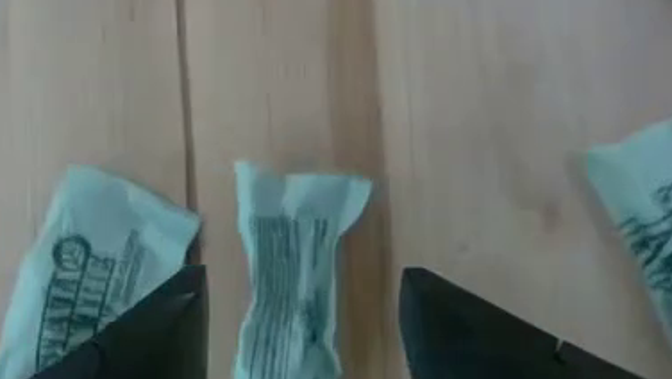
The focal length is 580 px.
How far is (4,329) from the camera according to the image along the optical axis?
0.12 metres

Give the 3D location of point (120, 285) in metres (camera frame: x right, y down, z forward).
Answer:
(-0.049, 0.022, 0.126)

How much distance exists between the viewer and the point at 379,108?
0.13 meters

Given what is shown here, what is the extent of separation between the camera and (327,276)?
0.408ft

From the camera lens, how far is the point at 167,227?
12.8 centimetres

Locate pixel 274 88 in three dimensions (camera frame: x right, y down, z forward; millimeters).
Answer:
(-14, -23, 132)

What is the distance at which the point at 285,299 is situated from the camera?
12.4 cm

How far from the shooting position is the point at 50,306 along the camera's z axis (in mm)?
121

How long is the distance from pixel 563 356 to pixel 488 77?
0.07 metres

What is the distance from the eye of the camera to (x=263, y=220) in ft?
0.40

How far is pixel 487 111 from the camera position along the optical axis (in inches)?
5.27

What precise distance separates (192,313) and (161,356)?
0.054ft

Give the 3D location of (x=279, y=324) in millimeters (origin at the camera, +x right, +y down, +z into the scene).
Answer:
(-12, 29, 124)

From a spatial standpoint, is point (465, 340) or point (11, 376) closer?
point (465, 340)

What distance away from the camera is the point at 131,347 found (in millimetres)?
69

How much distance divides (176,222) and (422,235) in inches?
2.19

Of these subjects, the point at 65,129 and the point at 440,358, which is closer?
the point at 440,358

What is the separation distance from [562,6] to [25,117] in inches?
4.94

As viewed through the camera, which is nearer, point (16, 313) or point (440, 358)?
point (440, 358)

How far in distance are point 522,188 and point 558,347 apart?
0.06 meters

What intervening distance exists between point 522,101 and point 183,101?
76 millimetres
